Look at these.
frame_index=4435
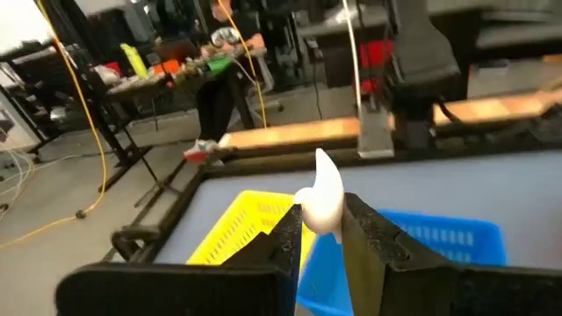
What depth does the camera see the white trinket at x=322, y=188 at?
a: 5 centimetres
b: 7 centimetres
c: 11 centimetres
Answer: c
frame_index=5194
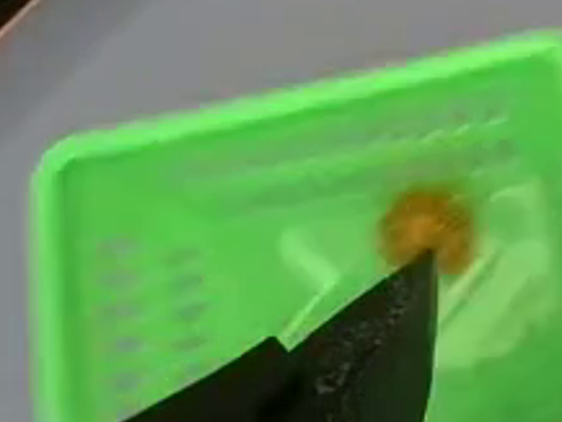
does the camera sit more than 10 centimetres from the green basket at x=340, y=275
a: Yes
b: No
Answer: a
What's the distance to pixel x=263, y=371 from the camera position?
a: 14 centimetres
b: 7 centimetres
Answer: b
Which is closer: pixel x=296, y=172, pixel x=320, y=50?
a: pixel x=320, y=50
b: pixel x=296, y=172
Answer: b
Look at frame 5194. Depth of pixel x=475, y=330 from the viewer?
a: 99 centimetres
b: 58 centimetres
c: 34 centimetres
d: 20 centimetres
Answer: d
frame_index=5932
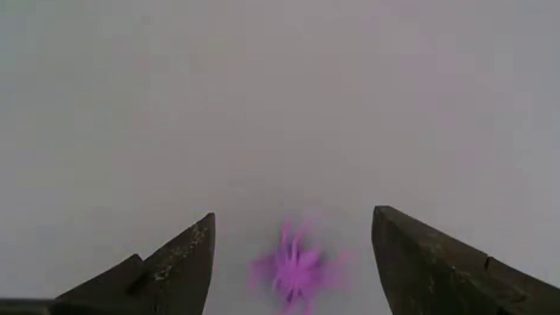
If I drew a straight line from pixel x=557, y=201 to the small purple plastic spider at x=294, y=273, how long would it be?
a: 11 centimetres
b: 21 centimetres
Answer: a
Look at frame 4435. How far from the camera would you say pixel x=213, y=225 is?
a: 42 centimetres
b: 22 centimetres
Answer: a
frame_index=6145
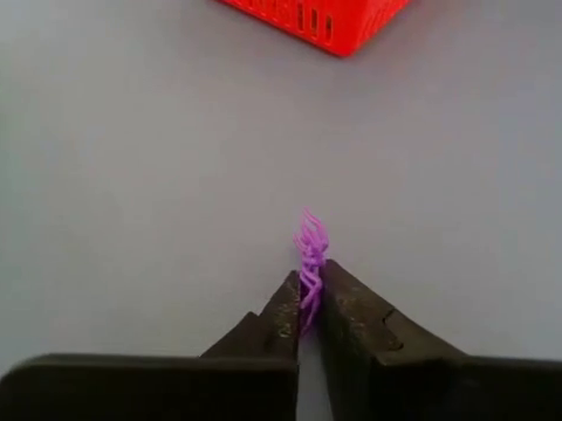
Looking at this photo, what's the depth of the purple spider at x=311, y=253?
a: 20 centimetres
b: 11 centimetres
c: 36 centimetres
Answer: b
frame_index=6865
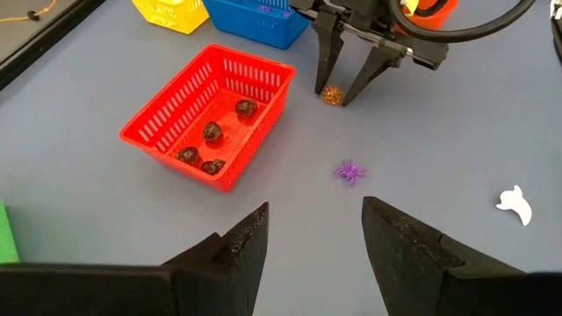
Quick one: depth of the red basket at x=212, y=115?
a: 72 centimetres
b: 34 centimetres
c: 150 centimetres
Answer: b
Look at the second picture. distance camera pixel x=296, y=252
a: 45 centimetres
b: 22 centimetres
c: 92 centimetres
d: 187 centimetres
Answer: b
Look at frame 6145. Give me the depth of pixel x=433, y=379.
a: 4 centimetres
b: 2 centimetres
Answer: a
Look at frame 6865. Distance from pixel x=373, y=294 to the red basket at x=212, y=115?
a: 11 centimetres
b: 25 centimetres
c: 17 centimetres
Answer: b
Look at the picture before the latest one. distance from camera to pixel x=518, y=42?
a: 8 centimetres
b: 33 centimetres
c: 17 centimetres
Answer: c
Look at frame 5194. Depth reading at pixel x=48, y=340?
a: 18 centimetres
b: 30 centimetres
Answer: a
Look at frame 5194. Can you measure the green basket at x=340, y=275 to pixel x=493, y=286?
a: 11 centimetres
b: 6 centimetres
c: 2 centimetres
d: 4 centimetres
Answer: d
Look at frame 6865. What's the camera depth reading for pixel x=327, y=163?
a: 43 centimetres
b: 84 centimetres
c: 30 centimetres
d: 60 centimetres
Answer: c
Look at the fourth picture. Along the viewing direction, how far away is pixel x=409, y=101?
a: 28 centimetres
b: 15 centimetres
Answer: b
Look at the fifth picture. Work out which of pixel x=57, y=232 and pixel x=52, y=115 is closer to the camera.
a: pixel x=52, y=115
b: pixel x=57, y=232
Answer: b
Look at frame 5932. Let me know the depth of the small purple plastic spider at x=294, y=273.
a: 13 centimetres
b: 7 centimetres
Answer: a
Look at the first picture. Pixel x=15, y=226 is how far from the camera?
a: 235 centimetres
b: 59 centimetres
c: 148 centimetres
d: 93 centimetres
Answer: a
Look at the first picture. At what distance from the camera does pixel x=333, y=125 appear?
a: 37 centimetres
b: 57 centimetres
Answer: b
